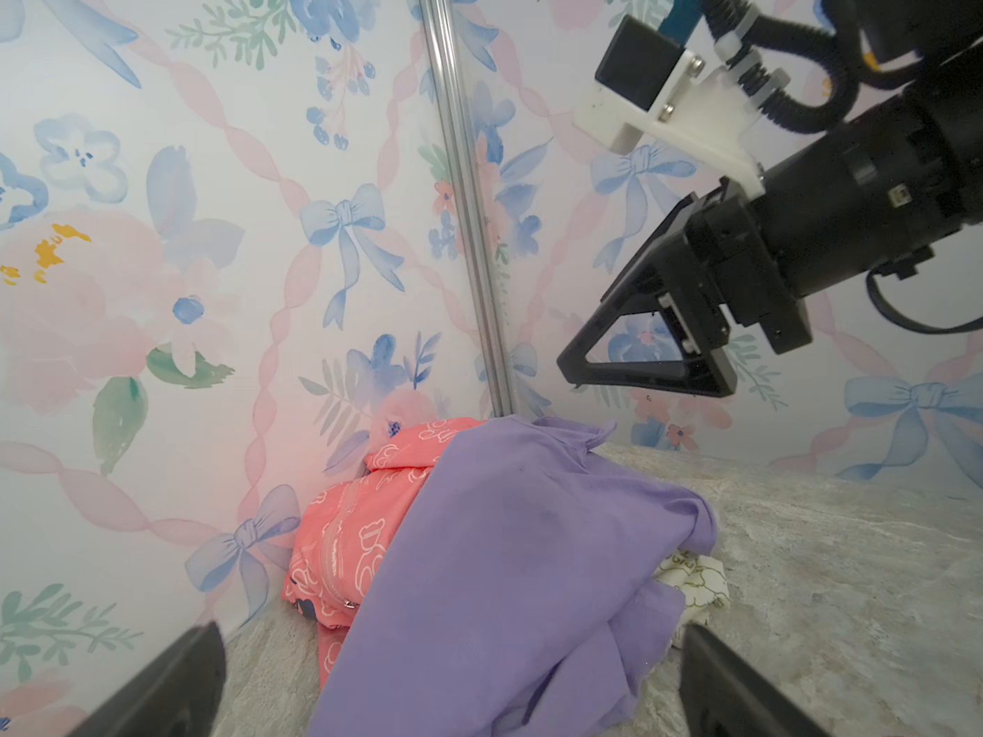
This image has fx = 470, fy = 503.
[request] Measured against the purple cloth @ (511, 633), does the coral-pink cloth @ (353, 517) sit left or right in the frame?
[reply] left
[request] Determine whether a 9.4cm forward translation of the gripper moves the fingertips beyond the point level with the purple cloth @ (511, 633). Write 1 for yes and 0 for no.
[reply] 0
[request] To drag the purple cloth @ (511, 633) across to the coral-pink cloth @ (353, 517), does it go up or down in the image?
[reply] up
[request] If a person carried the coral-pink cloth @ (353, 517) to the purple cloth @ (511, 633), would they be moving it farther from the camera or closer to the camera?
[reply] closer
